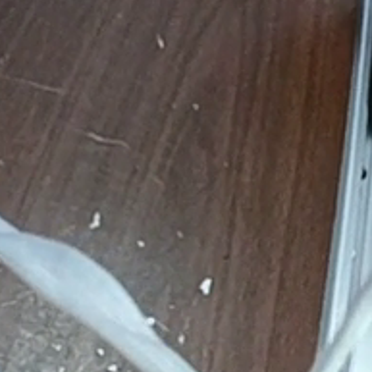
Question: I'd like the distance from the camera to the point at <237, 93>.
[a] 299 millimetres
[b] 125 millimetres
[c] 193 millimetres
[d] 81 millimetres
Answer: a

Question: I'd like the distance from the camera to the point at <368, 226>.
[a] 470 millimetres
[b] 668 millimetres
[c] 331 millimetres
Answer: c

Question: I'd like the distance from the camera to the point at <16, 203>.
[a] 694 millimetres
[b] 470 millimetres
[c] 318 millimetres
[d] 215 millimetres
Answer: d

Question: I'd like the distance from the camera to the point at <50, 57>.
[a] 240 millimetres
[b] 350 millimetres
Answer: a

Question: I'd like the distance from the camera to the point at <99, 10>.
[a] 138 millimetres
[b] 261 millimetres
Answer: b

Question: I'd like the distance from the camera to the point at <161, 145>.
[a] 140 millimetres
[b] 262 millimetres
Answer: b

